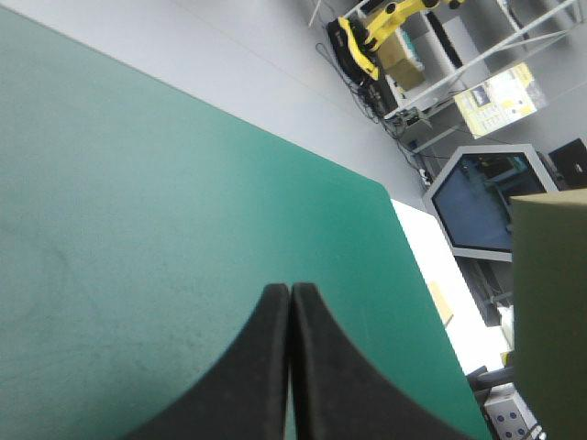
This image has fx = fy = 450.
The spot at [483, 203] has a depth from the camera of 133.9 in.
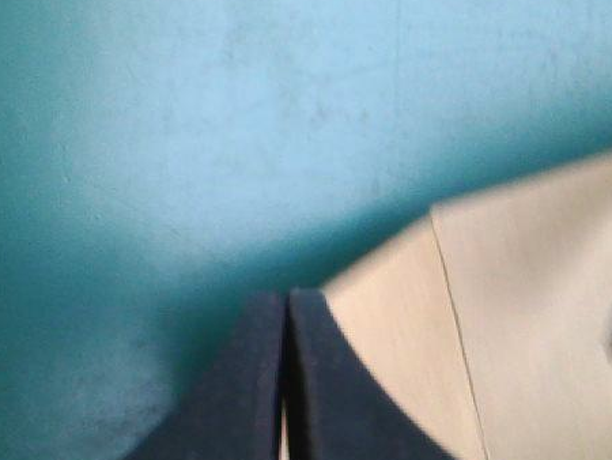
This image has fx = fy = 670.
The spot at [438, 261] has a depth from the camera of 10.2 in.
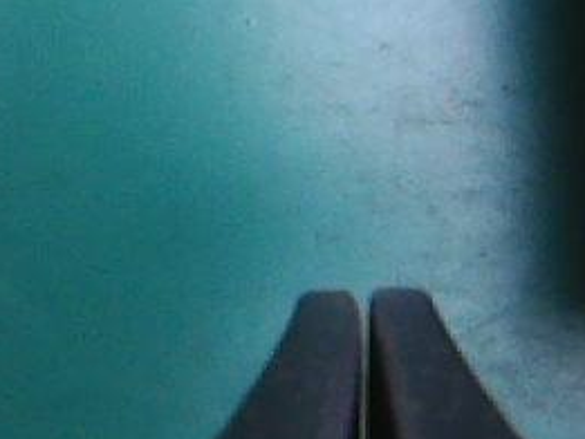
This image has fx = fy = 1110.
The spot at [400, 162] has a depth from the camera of 8.2 in.
